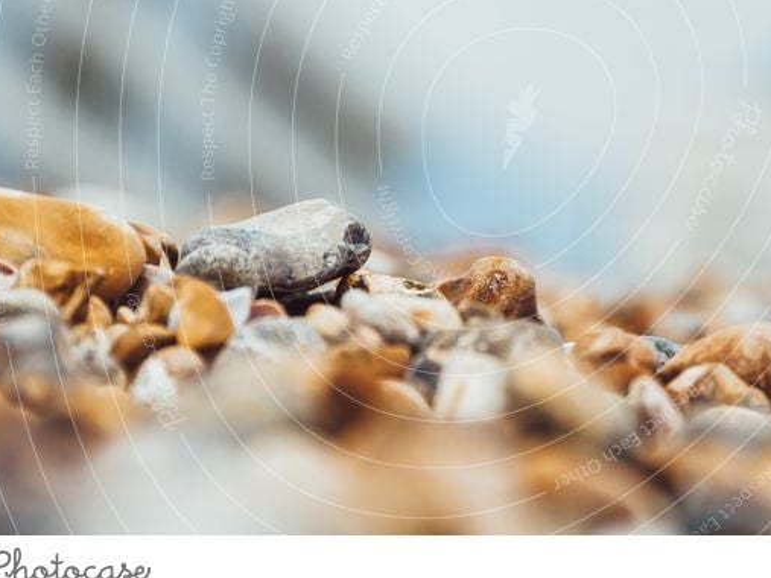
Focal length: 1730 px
Guess how far the gray pebble at (280, 250) is from the lens.
A) 43.3 centimeters
B) 12.1 centimeters
C) 22.8 centimeters
A)
Estimate depth: the pebble at (41, 235).
A) 277.2 centimeters
B) 42.5 centimeters
C) 79.4 centimeters
D) 148.4 centimeters
B)
Does point (345, 96) fall at a range of less than 95 centimeters from the camera?
A) Yes
B) No
A)
